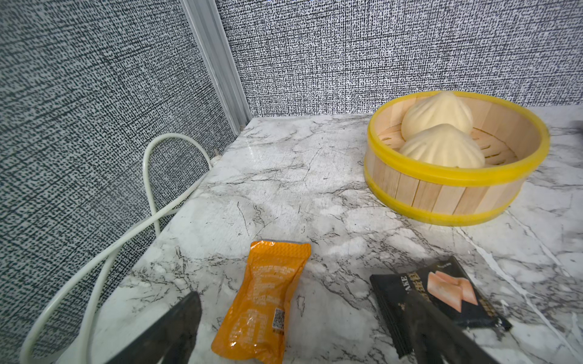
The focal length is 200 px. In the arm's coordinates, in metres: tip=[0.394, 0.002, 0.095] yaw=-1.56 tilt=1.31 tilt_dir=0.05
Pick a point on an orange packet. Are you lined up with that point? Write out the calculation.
Orange packet: at (265, 299)
Where the gripper would land, going straight down: (313, 346)
Error right in the picture ≈ -0.037 m
Error up in the picture ≈ 0.028 m
Picture right, in the arm's axes = (cos(yaw), sin(yaw)) = (cos(-1.56), sin(-1.56)) = (0.011, -1.000)
Picture up, in the arm's axes = (-sin(yaw), cos(yaw)) = (1.000, 0.011)
Move = error right * picture right + error up * picture up = -0.037 * (0.011, -1.000) + 0.028 * (1.000, 0.011) = (0.028, 0.037) m
Target = tip + move = (0.394, 0.002) + (0.028, 0.037) = (0.422, 0.039) m
Distance to move = sqrt(0.028^2 + 0.037^2) = 0.046 m
Lined up (within 0.02 m)? 0.046 >= 0.02, so no
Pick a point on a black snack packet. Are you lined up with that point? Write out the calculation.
Black snack packet: at (442, 292)
Where the gripper would land, going straight down: (313, 346)
Error right in the picture ≈ 0.097 m
Error up in the picture ≈ 0.024 m
Picture right, in the arm's axes = (cos(yaw), sin(yaw)) = (cos(-1.56), sin(-1.56)) = (0.011, -1.000)
Picture up, in the arm's axes = (-sin(yaw), cos(yaw)) = (1.000, 0.011)
Move = error right * picture right + error up * picture up = 0.097 * (0.011, -1.000) + 0.024 * (1.000, 0.011) = (0.025, -0.097) m
Target = tip + move = (0.394, 0.002) + (0.025, -0.097) = (0.419, -0.095) m
Distance to move = sqrt(0.025^2 + (-0.097)^2) = 0.100 m
Lined up (within 0.02 m)? 0.100 >= 0.02, so no
